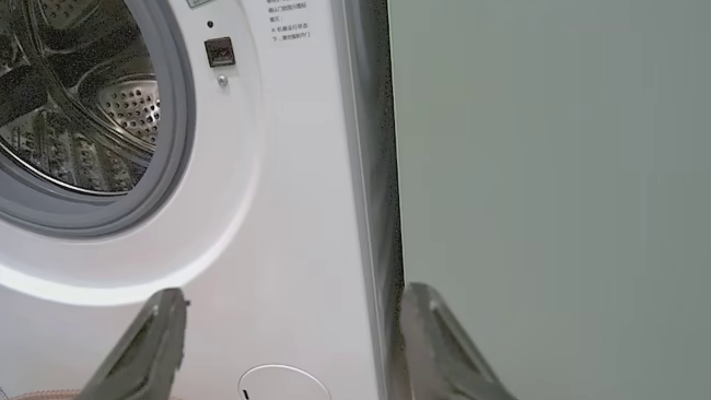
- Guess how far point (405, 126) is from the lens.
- Point (405, 126) lies at roughly 44.2 centimetres from the camera.
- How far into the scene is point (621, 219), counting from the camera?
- The estimated depth of point (621, 219) from the camera is 47.5 centimetres.
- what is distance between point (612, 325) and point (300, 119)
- In the real scene, point (612, 325) and point (300, 119) are separated by 35.5 centimetres, point to point.
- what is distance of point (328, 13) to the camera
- The z-distance from the camera to point (328, 13) is 39.8 centimetres.
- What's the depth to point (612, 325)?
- From the lens, point (612, 325) is about 53.4 centimetres away.
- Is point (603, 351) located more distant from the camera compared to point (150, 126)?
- No
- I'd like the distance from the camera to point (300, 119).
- Relative to the camera, point (300, 119) sits at a depth of 44.0 centimetres.
